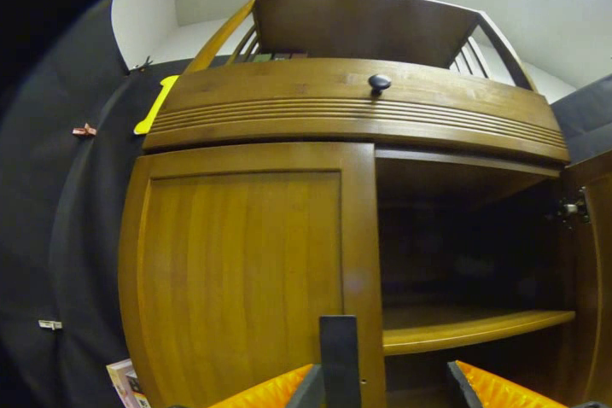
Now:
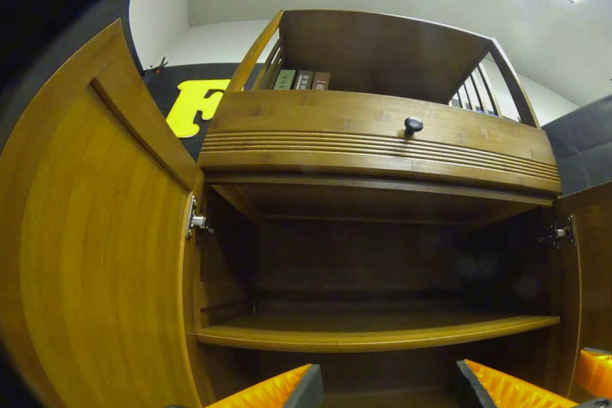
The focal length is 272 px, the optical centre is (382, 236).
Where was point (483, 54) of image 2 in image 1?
[472, 27]
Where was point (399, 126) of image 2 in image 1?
[364, 86]
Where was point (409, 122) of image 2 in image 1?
[374, 81]
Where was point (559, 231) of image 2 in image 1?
[570, 207]
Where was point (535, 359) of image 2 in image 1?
[545, 363]
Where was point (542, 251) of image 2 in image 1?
[552, 233]
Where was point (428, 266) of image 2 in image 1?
[422, 256]
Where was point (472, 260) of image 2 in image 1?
[472, 248]
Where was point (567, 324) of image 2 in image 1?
[582, 321]
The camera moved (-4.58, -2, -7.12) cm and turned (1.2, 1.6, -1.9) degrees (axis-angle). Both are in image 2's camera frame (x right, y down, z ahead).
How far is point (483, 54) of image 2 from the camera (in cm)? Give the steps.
Match in image 1: (472, 27)
Lens distortion: too large to triangulate
Depth: about 59.3 cm
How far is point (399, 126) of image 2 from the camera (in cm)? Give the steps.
Match in image 1: (364, 86)
Lens distortion: too large to triangulate
Depth: about 35.2 cm
